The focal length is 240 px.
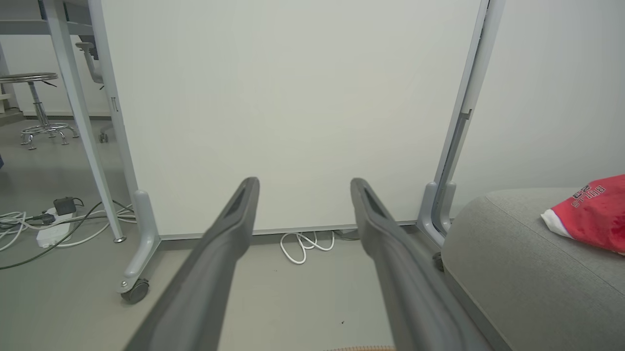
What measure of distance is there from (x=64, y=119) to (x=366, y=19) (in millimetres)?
3096

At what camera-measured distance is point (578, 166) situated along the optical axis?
94.4 cm

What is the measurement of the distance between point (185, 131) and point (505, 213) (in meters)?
0.813

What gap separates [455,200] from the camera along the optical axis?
917 millimetres

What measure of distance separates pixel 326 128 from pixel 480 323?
0.621 m

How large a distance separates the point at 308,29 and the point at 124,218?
3.361ft

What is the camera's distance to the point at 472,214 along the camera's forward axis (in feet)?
1.918

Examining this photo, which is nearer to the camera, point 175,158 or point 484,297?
point 484,297

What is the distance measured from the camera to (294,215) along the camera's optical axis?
819 millimetres

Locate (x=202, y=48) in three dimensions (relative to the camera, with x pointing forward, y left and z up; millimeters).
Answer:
(579, 273, 299)

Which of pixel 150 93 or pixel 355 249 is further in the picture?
pixel 355 249

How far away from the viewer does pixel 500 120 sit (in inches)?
31.41

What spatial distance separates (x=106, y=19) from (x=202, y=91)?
0.258 m

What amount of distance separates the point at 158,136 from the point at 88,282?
489 millimetres

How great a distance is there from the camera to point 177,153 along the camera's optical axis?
672mm

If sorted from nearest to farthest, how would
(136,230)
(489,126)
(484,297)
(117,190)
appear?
(484,297), (489,126), (136,230), (117,190)

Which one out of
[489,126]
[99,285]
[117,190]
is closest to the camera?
[99,285]

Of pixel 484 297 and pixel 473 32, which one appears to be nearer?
pixel 484 297

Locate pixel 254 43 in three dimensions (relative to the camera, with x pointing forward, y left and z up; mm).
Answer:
(593, 148, 316)

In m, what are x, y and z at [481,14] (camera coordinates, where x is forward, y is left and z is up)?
(0.651, -0.476, 0.437)

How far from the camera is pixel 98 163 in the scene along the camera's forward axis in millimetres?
746

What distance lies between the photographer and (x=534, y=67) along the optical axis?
2.408ft

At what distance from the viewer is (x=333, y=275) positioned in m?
0.755
